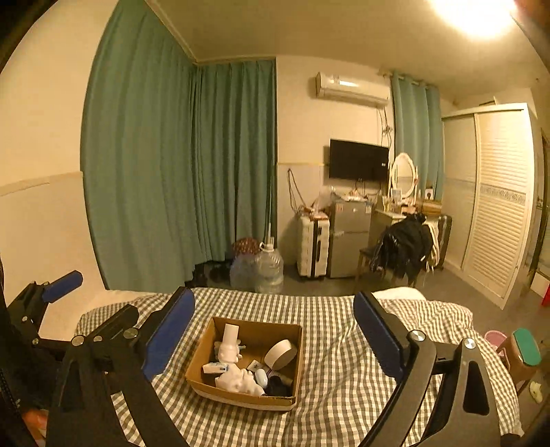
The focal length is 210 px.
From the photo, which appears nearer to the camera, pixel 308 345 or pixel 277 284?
pixel 308 345

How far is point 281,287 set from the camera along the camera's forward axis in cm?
187.0

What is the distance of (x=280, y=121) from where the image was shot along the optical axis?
2.06 metres

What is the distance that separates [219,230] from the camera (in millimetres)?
2359

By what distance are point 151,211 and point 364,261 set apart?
1768mm

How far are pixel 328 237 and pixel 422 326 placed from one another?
1450 millimetres

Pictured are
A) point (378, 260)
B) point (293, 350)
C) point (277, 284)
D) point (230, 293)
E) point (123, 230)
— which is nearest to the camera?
point (293, 350)

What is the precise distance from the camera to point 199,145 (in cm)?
206.3

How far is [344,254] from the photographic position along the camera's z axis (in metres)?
1.99

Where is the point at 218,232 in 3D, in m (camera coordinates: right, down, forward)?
(-0.641, 0.028, 2.366)

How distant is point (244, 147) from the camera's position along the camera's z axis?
7.079 feet

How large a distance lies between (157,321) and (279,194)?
86.95 inches

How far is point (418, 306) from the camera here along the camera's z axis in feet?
1.86

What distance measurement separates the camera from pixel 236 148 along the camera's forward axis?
2.16m

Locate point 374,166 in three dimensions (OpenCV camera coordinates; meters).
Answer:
(1.103, -0.709, 2.084)

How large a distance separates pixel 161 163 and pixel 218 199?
35.60 inches

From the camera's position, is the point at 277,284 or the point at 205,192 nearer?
the point at 277,284

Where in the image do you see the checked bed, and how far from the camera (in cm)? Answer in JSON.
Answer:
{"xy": [343, 360], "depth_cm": 41.5}
